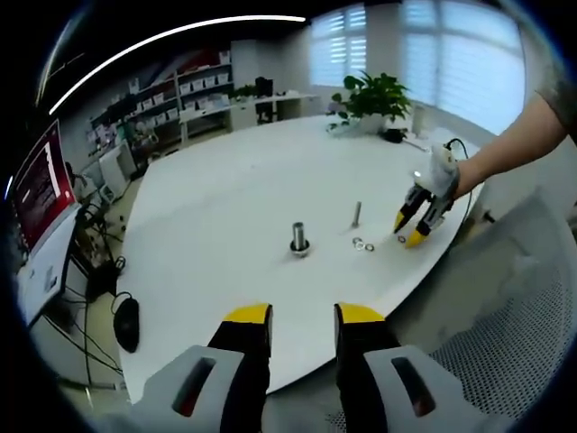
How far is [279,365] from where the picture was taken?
204mm

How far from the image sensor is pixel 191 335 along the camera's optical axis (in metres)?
0.228

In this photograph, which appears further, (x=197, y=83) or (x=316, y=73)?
(x=197, y=83)

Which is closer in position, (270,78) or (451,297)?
(451,297)

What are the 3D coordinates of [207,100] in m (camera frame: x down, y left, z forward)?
(-3.067, 2.367, 3.789)

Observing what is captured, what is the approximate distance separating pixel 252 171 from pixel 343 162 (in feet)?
1.018

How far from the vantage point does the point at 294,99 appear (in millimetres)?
3103

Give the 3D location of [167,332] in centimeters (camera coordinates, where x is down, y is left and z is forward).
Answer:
(19.1, 22.6, 22.4)

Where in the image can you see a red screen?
(38, 185)

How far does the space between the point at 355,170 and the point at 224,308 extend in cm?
54.0

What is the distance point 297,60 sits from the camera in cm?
334.6

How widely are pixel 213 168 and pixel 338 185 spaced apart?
0.475 metres

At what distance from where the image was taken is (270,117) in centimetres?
357.7

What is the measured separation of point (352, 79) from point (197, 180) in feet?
2.866

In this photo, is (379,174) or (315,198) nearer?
(315,198)

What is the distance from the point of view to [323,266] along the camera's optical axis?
0.328 m

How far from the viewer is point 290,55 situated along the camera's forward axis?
11.158ft

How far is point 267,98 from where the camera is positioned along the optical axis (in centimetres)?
285.1
